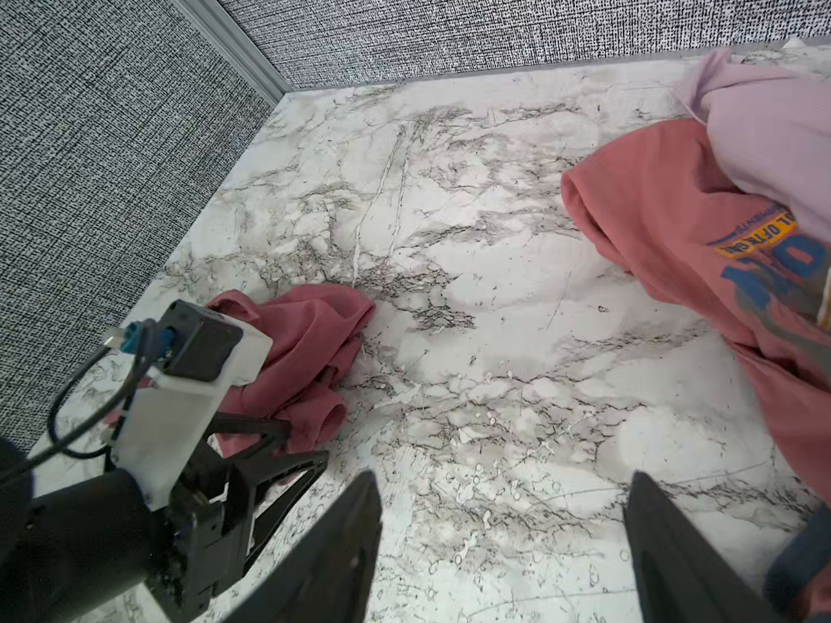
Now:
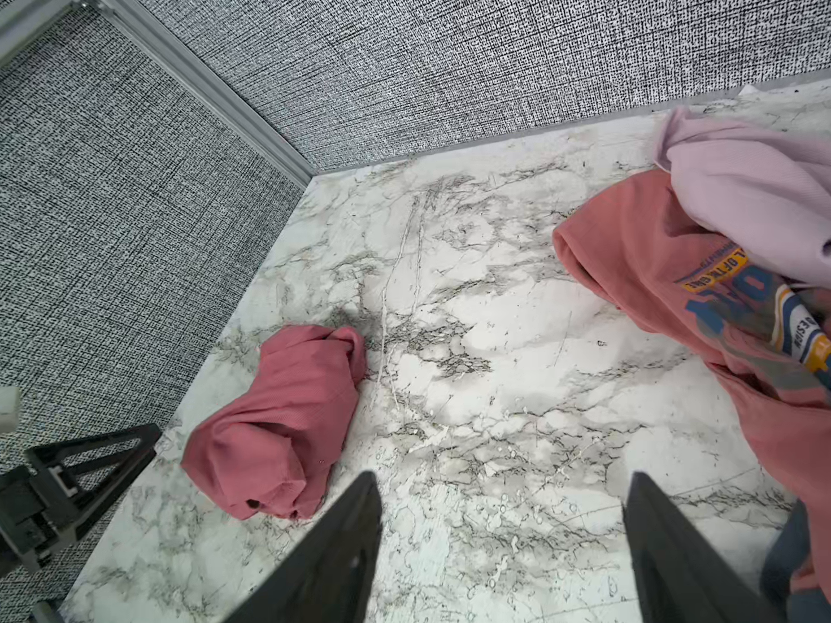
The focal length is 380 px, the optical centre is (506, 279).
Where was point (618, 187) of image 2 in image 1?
[641, 134]
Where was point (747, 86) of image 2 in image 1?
[792, 39]
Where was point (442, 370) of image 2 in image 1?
[418, 322]
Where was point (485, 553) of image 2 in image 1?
[452, 526]
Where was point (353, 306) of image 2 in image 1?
[322, 241]
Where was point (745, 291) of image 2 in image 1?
[787, 264]
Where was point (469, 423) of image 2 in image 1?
[444, 382]
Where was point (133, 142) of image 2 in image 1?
[61, 14]
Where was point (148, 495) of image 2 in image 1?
[76, 426]
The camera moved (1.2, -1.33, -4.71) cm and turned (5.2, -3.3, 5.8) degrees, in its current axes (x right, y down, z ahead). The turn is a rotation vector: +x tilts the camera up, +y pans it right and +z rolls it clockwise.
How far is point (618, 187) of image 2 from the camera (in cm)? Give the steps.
Match in image 1: (641, 134)
Lens distortion: small, but non-square pixels can throw off triangulation
Depth ≈ 36.7 cm
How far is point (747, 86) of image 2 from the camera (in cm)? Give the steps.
Match in image 1: (792, 39)
Lens distortion: small, but non-square pixels can throw off triangulation
Depth ≈ 41.3 cm
